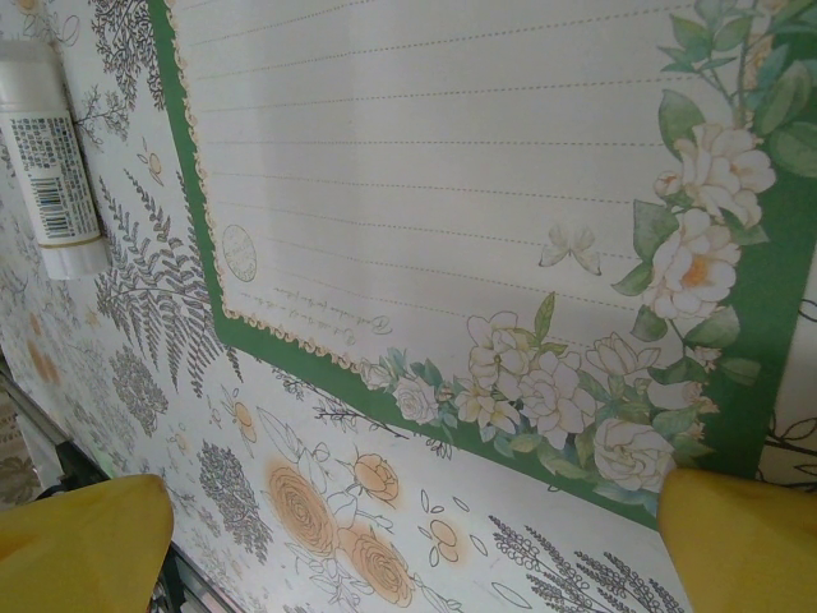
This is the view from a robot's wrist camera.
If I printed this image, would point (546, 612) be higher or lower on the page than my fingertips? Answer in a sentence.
In the image, point (546, 612) appears lower than the fingertips.
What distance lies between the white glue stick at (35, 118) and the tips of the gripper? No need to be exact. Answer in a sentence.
From the end effector fingertips to the white glue stick at (35, 118) it is 9 inches.
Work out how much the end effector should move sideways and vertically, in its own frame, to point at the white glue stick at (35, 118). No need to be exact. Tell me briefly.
It's 6 inches to the left and 2 inches up.
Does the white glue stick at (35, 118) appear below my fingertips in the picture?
No.
